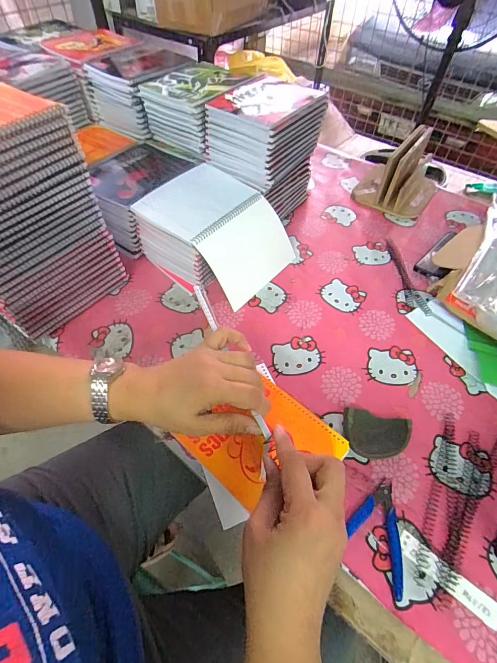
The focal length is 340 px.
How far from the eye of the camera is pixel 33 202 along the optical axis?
459 mm

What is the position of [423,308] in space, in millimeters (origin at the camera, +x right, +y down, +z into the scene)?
(323, -43, 618)

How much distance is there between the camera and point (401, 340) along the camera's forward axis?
1.894 feet

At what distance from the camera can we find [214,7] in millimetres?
1050

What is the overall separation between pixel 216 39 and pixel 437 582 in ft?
4.799

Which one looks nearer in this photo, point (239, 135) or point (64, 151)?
point (64, 151)

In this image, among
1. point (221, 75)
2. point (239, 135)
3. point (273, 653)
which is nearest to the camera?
point (273, 653)

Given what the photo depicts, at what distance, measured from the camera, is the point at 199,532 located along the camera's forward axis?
1010mm

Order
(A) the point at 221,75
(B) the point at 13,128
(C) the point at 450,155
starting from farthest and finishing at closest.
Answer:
1. (C) the point at 450,155
2. (A) the point at 221,75
3. (B) the point at 13,128

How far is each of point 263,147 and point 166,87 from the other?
24.7 cm

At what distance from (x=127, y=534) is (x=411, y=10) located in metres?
1.960

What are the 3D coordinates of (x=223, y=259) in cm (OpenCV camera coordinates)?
(-4.5, -12.8, 59.4)

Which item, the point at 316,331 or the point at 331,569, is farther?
the point at 316,331

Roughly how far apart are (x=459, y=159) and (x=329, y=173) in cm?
96.5

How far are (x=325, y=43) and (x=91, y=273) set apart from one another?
1729mm

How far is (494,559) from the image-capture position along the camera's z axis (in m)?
0.391

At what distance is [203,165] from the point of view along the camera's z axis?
2.243 ft

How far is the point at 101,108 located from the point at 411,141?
70.3cm

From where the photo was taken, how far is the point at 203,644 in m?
0.382

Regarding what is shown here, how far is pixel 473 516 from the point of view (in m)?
0.416

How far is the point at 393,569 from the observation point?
38.6cm

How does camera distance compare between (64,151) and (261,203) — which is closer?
(64,151)

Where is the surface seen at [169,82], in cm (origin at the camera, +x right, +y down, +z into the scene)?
(-15.9, -50.2, 67.6)
